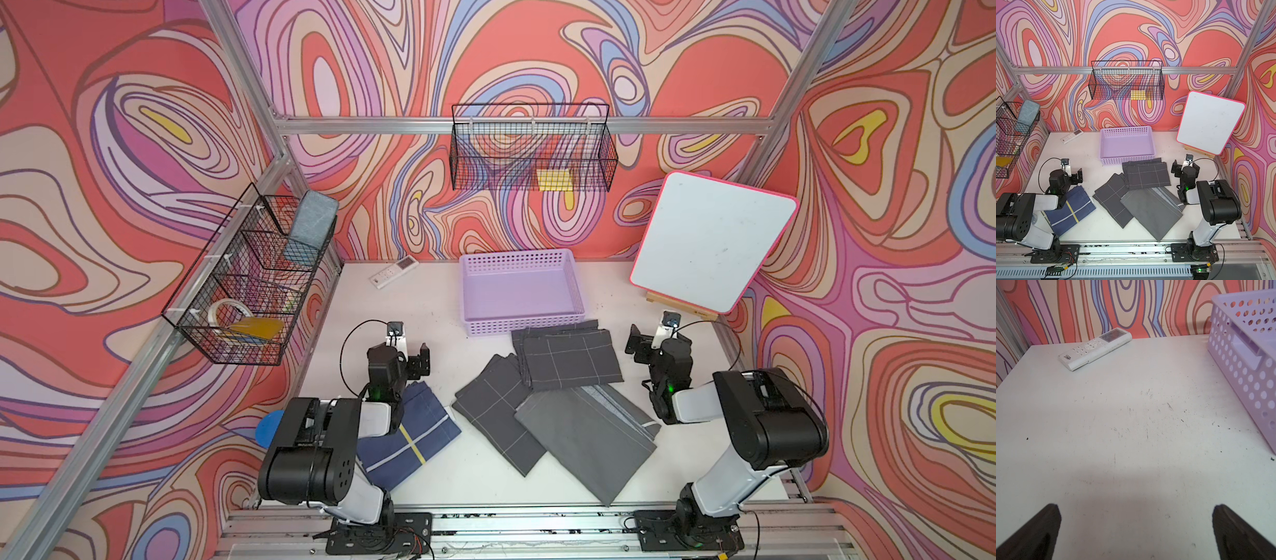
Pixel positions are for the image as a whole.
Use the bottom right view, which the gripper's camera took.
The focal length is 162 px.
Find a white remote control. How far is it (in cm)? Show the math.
Pixel: (1096, 348)
Edge pixels: (1063, 364), (1128, 333)
Size in the image = sqrt((1128 - 1063)^2 + (364 - 333)^2) = 72 px
Actual size: about 15.5 cm
Depth = focal length * actual size / size in the image = 162 * 15.5 / 72 = 34.9 cm
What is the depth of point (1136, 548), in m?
0.143
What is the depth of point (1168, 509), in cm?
15.9
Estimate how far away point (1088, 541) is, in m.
0.148
